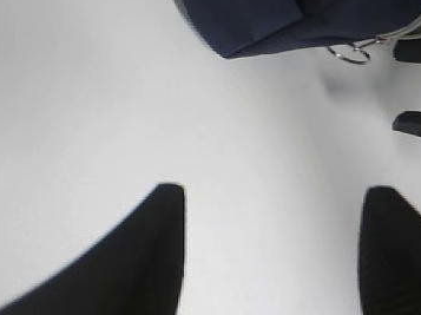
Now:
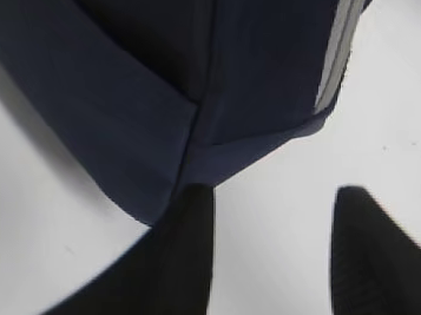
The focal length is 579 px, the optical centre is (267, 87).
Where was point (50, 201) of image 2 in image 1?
[167, 12]
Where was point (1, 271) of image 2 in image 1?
[124, 59]
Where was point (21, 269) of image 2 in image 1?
[139, 61]
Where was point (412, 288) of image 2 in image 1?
on the gripper
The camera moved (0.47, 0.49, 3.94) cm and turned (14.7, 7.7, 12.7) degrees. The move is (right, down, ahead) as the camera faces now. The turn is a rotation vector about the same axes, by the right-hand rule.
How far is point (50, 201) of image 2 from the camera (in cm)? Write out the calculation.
Match in image 1: (167, 12)
Lens distortion: small
Corrected for the turn = (167, 12) rotated by (-14.7, -7.7, -12.7) degrees = (86, 194)
Parallax in x = 86 − 50 = 36 px
Pixels from centre = 86 − 267 = -181 px
Depth = (focal length × move right − pixels from centre × move ahead) / parallax = (579 × 0.47 − (-181) × 3.94) / 36 = (272.13 − (-713.14)) / 36 = 985.27 / 36 = 27.4 cm
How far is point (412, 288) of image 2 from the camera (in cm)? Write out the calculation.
Match in image 1: it moves with the camera, so can't triangulate
Depth ≈ 7.9 cm
